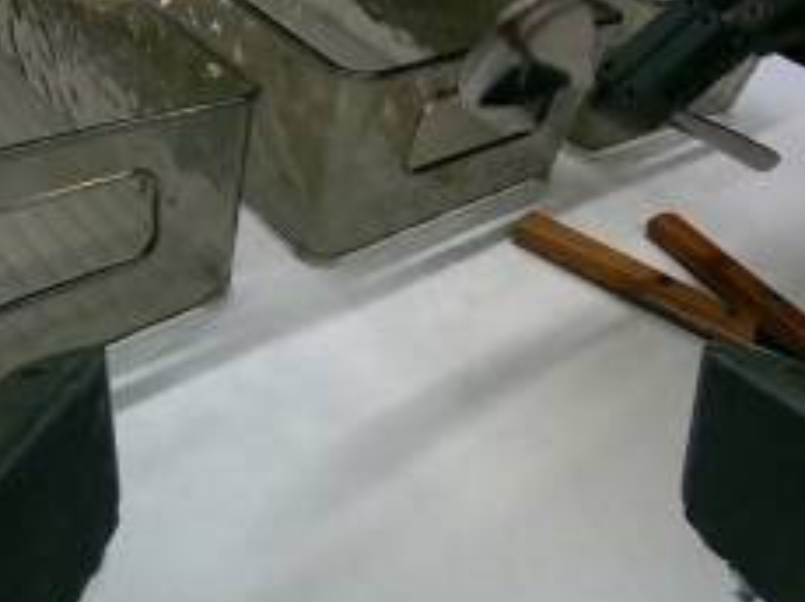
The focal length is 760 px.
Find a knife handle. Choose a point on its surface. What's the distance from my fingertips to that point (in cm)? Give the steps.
Where the fingertips would meet: pixel (407, 383), depth ≈ 11.4 cm
Knife handle: pixel (586, 257), depth ≈ 30.0 cm
Ahead = object depth - fingertip depth = 30.0 - 11.4 = 18.6 cm
Right of the fingertips ≈ 8.7 cm
Down from the fingertips ≈ -3.8 cm
Distance = √(ahead² + right² + down²) = √(18.6² + 8.7² + (-3.8)²) = 20.9 cm
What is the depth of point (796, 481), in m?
0.079
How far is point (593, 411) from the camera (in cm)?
25.3
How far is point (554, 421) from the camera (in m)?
0.247
